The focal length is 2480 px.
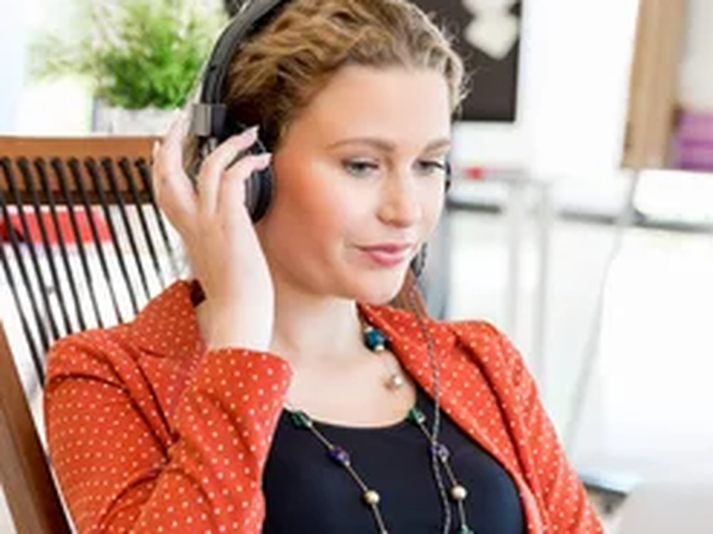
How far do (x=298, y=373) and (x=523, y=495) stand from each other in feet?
0.69

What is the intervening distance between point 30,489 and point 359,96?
44 centimetres

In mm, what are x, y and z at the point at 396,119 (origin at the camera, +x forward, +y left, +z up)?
(1973, -32, 117)

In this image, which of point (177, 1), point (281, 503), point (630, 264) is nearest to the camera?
point (281, 503)

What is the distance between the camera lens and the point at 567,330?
6.36 m

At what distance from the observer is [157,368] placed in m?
1.98

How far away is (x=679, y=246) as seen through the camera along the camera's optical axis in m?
5.93

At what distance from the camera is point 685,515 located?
4.98 feet

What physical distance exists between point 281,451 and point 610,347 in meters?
4.37

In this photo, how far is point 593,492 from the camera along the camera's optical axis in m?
6.18

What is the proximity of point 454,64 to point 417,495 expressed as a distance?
0.37 metres

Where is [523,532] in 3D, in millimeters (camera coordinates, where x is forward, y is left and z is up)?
(2045, -139, -220)

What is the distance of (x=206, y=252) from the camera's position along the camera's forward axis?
6.40 ft

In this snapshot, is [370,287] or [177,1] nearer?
[370,287]

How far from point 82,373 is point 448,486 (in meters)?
0.31

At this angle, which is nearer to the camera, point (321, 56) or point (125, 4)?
point (321, 56)

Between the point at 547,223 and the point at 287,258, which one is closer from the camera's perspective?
the point at 287,258

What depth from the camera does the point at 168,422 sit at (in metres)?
1.95

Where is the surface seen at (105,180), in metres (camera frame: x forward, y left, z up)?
(2.54, 0.26, 0.09)

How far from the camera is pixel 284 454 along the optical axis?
6.41 feet

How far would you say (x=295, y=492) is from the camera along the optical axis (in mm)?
1931

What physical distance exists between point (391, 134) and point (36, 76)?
4333 millimetres

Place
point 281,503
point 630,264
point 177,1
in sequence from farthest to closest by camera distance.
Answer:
point 630,264, point 177,1, point 281,503
